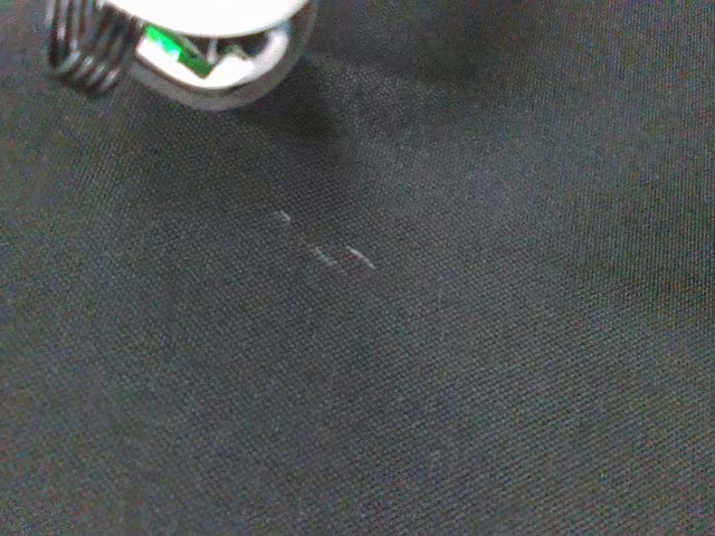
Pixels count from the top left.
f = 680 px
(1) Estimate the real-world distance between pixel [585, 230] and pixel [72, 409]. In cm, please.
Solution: 9.2 cm
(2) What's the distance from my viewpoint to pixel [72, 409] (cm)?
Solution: 10.3 cm
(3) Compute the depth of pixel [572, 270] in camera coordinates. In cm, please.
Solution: 12.3 cm
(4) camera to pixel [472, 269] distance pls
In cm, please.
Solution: 12.0 cm
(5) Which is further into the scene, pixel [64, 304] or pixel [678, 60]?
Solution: Pixel [678, 60]
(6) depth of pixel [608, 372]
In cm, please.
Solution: 11.7 cm
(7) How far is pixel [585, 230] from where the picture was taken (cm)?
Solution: 12.6 cm
